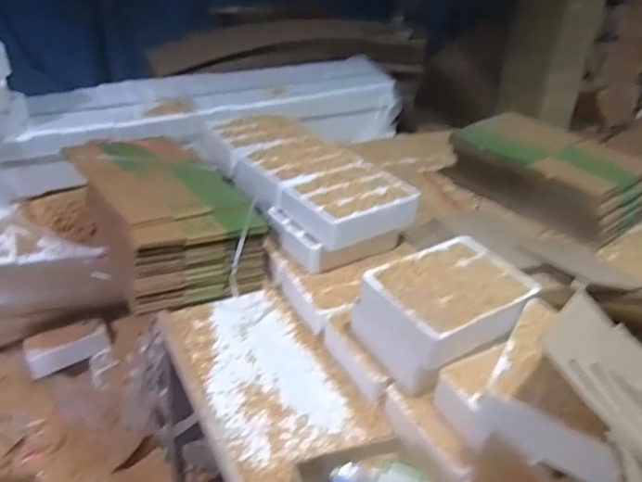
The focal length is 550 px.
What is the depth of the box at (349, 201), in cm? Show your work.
Edge pixels: (297, 223), (414, 187)
True size ≈ 26.7 cm
Size in pixels = √((414 - 297)² + (223 - 187)²) = 122 px
Depth = focal length × true size / size in pixels = 550 × 26.7 / 122 = 120.4 cm
